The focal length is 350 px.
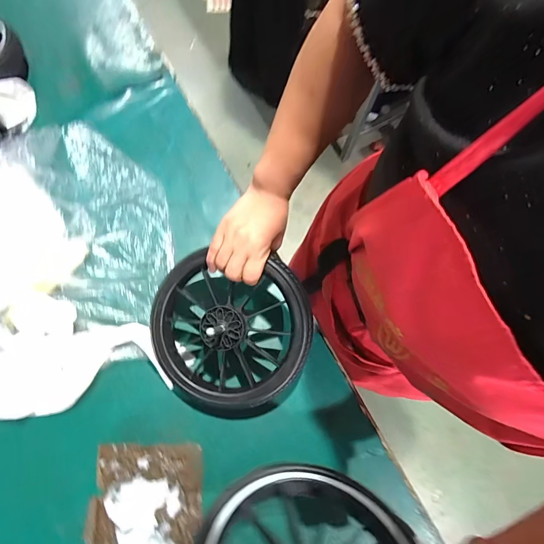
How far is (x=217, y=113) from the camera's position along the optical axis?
1.651m

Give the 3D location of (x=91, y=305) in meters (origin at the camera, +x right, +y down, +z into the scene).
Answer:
(-0.282, 0.051, 0.502)

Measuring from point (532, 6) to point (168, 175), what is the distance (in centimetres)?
51.2

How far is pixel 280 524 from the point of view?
0.442 meters

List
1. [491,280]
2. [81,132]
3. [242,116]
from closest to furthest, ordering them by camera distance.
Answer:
[491,280] → [81,132] → [242,116]

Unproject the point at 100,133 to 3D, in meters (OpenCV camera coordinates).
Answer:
(-0.304, -0.241, 0.609)

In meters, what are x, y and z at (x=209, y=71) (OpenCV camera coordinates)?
(-0.282, -0.845, 1.576)

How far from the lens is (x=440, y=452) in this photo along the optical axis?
1120mm

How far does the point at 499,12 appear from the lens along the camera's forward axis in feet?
0.683

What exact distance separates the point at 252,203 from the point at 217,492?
0.397 metres

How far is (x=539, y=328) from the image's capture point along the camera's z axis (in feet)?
0.724

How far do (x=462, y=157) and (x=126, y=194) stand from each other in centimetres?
51.3

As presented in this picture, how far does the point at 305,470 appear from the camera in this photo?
0.367 m

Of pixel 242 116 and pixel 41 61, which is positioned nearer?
pixel 41 61

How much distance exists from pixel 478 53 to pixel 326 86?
184 millimetres

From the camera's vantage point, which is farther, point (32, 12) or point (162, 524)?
point (32, 12)

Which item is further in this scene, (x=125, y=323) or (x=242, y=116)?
(x=242, y=116)

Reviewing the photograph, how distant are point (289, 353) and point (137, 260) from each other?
295mm

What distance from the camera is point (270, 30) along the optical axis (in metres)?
1.305

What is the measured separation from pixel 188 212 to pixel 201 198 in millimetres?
35

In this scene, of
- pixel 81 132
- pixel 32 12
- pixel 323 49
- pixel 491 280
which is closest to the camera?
pixel 491 280

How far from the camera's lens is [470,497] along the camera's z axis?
104.9cm

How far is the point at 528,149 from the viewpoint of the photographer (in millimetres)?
198
